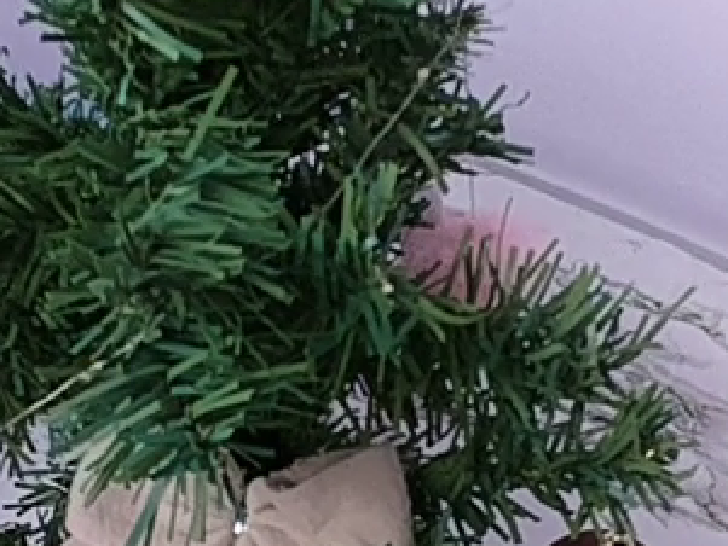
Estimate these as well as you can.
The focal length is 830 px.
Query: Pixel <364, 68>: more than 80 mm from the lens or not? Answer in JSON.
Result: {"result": true}
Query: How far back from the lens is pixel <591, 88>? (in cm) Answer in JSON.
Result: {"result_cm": 61.9}
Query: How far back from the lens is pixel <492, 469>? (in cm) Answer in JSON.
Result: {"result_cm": 21.6}
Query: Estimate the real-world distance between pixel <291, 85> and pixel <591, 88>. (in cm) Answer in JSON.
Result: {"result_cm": 48.2}
